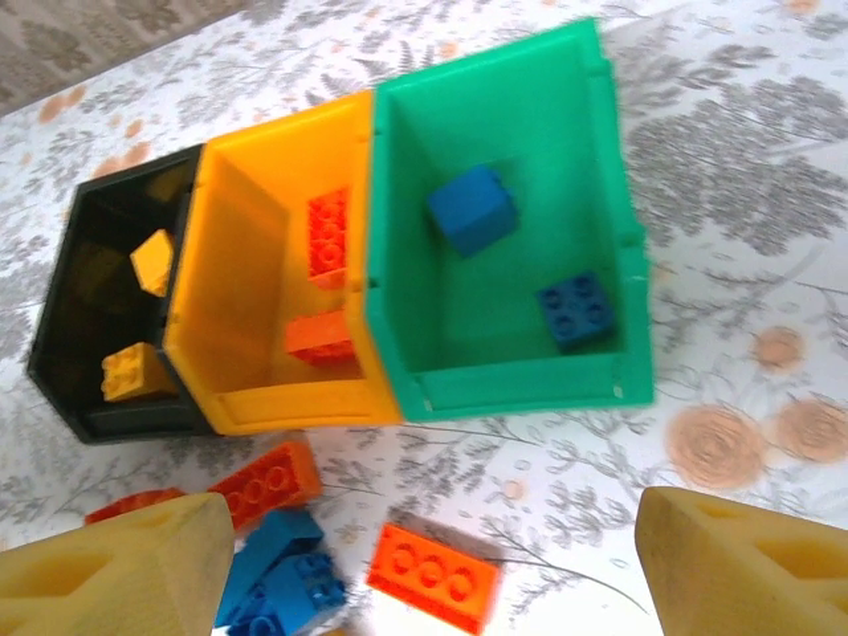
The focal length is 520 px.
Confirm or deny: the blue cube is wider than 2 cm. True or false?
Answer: true
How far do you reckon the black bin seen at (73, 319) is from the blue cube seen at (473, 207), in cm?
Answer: 27.9
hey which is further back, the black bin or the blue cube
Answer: black bin
